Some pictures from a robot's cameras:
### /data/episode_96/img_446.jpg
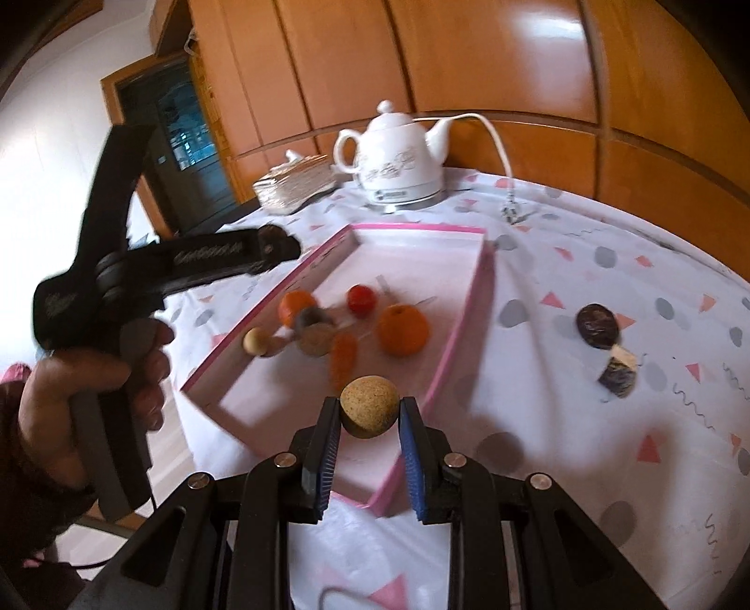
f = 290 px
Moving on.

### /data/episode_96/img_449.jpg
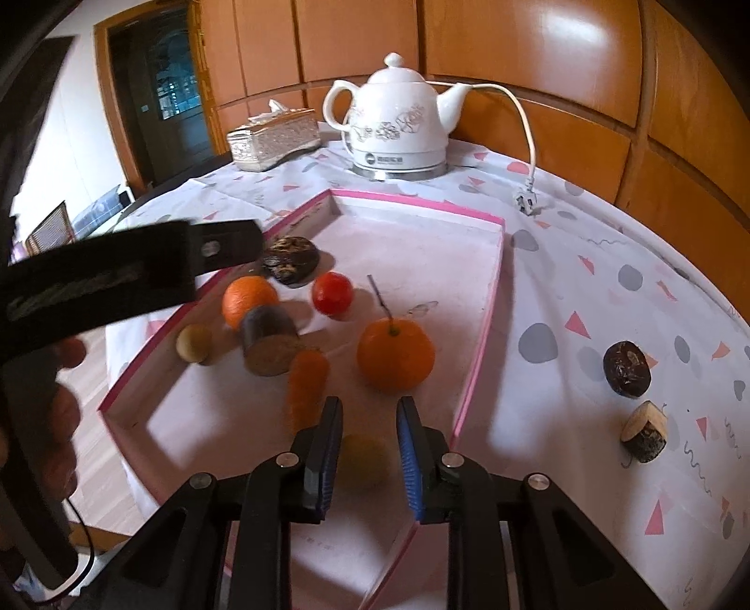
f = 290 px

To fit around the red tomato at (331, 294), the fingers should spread 29 mm.
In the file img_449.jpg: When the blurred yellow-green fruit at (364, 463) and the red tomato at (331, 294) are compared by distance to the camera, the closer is the blurred yellow-green fruit.
